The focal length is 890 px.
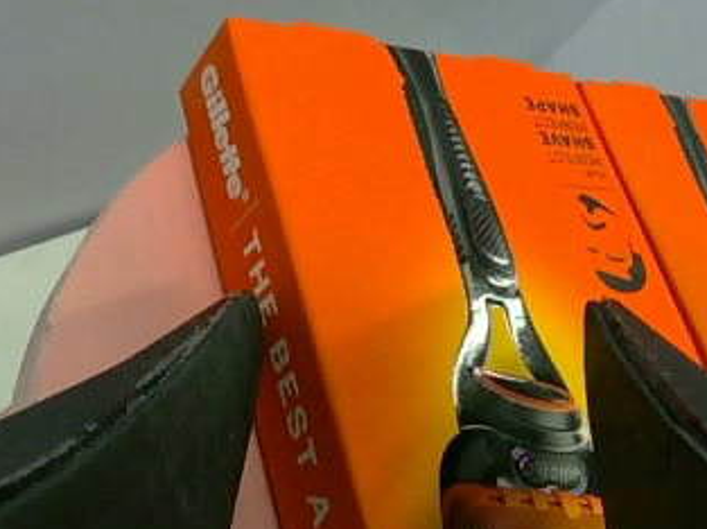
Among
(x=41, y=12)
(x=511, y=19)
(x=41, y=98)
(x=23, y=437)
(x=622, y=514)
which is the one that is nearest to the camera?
(x=23, y=437)

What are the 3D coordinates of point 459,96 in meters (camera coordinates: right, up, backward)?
(0.024, 0.037, -0.195)

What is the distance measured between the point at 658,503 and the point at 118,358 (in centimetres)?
9.3

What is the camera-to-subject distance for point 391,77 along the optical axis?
0.608 ft

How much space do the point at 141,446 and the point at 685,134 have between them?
0.639 feet

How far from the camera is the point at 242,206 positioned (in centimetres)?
16.3

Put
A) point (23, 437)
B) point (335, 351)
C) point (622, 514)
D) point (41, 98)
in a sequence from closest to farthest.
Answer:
point (23, 437) → point (622, 514) → point (335, 351) → point (41, 98)

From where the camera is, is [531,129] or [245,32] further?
[531,129]

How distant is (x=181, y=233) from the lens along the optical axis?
169mm

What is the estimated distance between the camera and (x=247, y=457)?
155mm

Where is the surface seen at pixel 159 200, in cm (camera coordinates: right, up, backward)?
(-3.6, 1.2, -17.2)

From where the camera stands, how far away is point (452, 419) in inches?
5.95

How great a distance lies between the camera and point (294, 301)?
0.149 metres

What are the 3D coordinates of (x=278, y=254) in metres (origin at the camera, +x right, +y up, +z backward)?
(-0.012, 0.002, -0.153)

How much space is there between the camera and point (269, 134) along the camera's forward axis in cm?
16.1

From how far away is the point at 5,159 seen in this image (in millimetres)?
461

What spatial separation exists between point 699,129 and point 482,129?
0.301 feet

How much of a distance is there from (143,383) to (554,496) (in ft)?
0.267

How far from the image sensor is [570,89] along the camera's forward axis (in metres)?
0.221

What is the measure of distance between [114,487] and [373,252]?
0.256 ft

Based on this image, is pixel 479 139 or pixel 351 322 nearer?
pixel 351 322

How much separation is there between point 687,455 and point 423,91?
0.398 ft

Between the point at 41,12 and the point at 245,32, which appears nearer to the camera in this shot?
the point at 245,32
